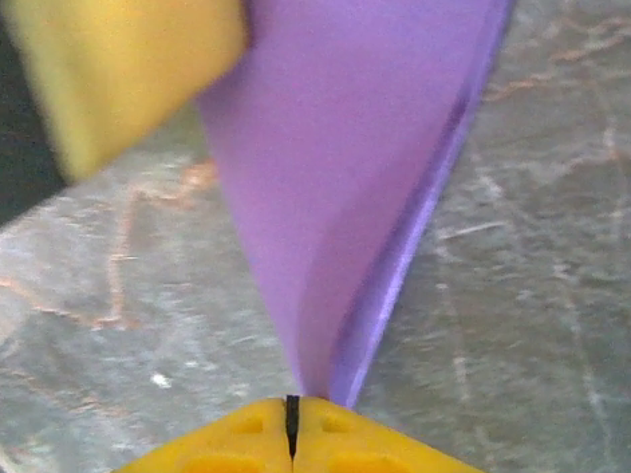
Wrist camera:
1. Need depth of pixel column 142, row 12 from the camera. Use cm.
7.2
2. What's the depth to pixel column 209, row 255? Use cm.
11.6
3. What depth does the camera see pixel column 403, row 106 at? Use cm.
7.8
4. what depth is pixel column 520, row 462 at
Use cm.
8.3
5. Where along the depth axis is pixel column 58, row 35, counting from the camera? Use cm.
6.4
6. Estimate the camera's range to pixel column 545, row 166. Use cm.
6.9
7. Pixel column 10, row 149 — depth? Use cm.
6.7
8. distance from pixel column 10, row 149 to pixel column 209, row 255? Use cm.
5.4
